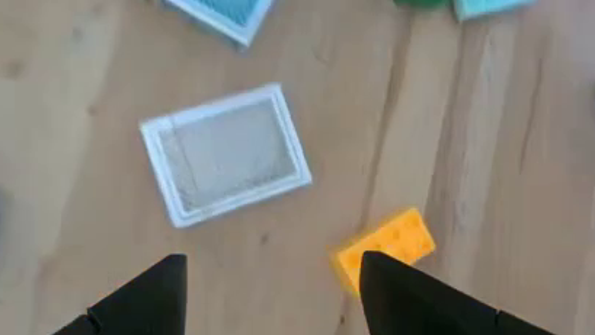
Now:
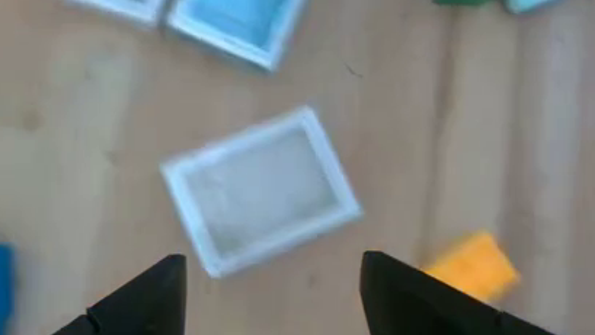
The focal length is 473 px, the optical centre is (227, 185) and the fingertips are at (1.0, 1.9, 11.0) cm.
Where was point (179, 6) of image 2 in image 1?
out of view
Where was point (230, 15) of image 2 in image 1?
out of view
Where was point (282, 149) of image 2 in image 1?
[249, 119]
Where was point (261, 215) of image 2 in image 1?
[225, 176]
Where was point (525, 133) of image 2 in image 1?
[457, 127]
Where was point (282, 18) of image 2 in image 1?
out of view
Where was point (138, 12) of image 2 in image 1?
out of view
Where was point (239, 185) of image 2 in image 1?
[208, 148]
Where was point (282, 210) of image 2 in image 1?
[244, 173]
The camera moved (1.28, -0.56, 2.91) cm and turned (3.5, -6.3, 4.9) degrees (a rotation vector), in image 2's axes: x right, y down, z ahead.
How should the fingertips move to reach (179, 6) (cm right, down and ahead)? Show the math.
Same point in image 1: out of view, so can't triangulate
Depth ~ 26.4 cm
Right of the camera = (x - centre x) * depth / focal length = (179 - 227) * 26.4 / 473 = -2.7 cm
Down from the camera = (y - centre y) * depth / focal length = (6 - 185) * 26.4 / 473 = -10.0 cm
Offset = (right, down, depth) - fingertips = (-2.7, -10.0, 26.4) - (1.0, 1.9, 11.0) = (-3.7, -11.9, 15.4) cm
If I closed now, would that point be between the fingertips? no
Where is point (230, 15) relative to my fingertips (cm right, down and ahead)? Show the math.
Same point in image 1: out of view, so can't triangulate
Depth ~ 26.8 cm
Right of the camera = (x - centre x) * depth / focal length = (230 - 227) * 26.8 / 473 = 0.2 cm
Down from the camera = (y - centre y) * depth / focal length = (15 - 185) * 26.8 / 473 = -9.6 cm
Offset = (right, down, depth) - fingertips = (0.2, -9.6, 26.8) - (1.0, 1.9, 11.0) = (-0.8, -11.5, 15.8) cm
If I closed now, would that point be between the fingertips? no
